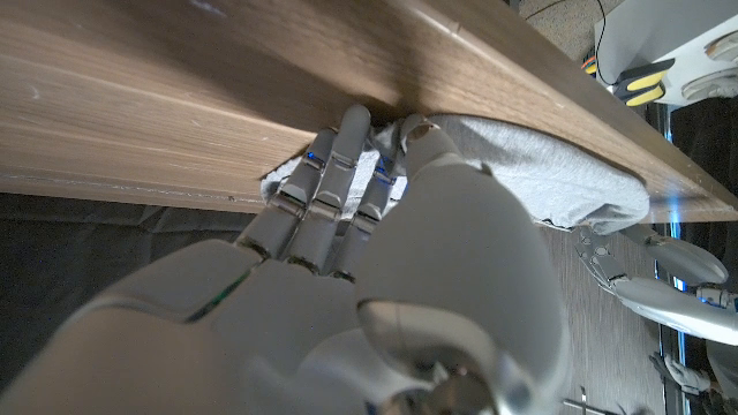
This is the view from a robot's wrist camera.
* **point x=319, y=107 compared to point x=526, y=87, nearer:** Point x=526, y=87.
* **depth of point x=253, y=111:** 145 mm.
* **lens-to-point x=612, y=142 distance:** 168 mm.
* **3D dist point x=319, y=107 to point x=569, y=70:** 126 mm.
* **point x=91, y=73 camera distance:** 117 mm.
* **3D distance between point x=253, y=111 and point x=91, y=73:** 68 mm.
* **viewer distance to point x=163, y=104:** 141 mm.
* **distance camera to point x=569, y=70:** 126 mm.
